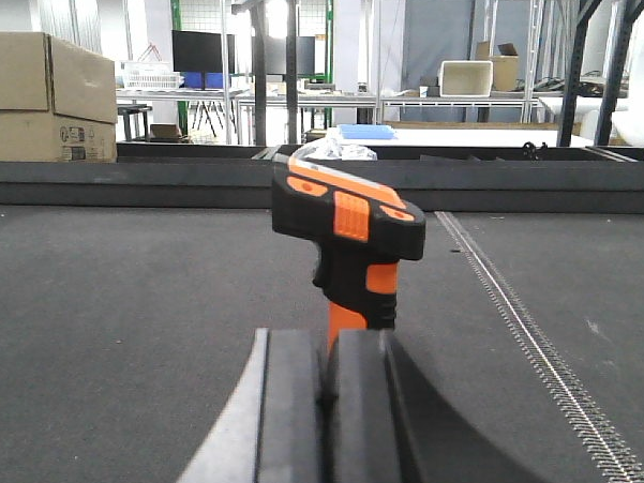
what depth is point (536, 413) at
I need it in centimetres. 39.3 centimetres
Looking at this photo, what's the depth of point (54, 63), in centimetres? 94.0 centimetres
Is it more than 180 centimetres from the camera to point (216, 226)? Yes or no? No
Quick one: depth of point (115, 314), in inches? 21.3 inches
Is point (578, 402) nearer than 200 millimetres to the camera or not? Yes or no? No
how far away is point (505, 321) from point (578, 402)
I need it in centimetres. 13.2 centimetres
